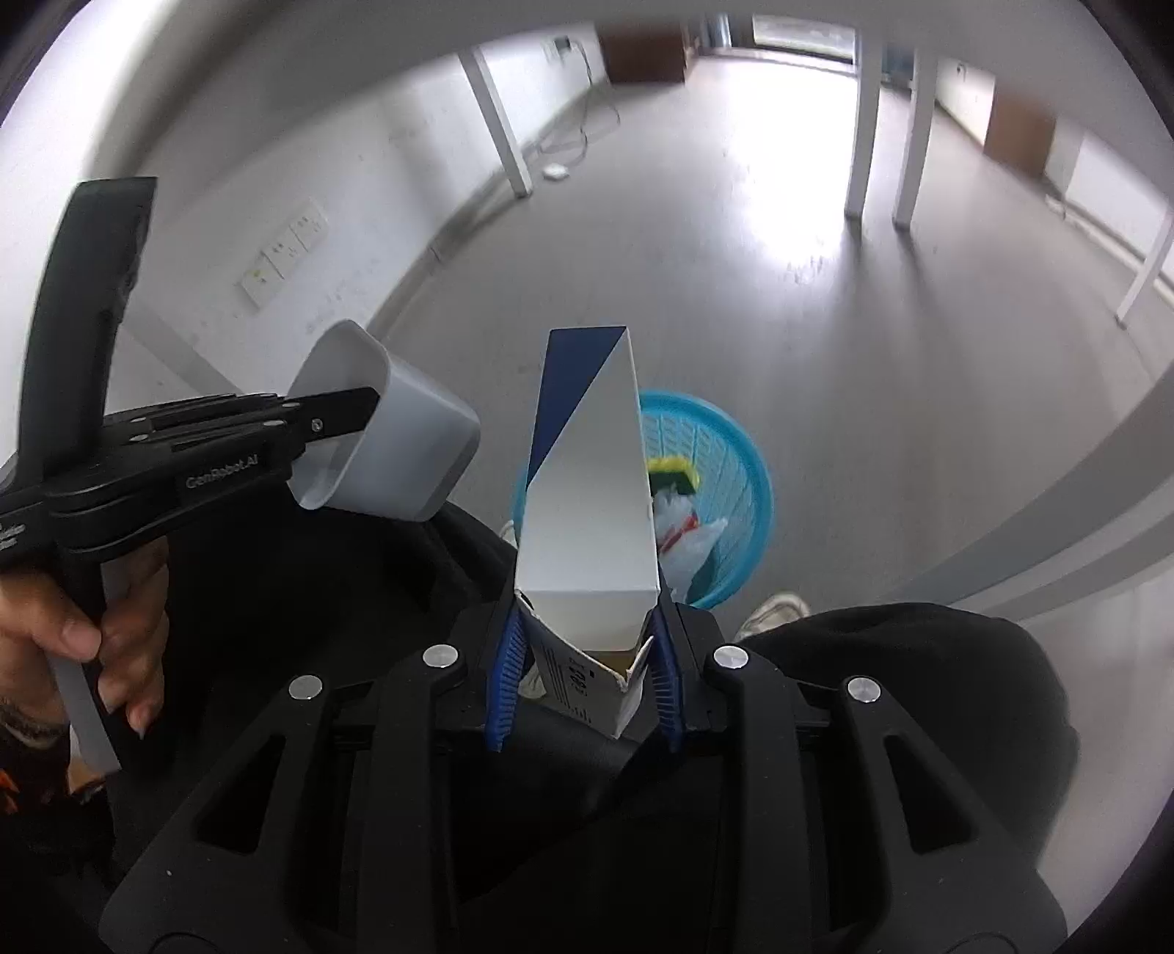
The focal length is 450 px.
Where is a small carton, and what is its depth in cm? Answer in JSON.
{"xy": [588, 577], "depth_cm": 10.7}
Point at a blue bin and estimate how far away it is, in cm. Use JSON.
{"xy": [682, 425], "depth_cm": 49.9}
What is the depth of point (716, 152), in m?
1.154
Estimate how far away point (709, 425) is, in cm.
47.2
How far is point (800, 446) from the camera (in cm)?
67.2
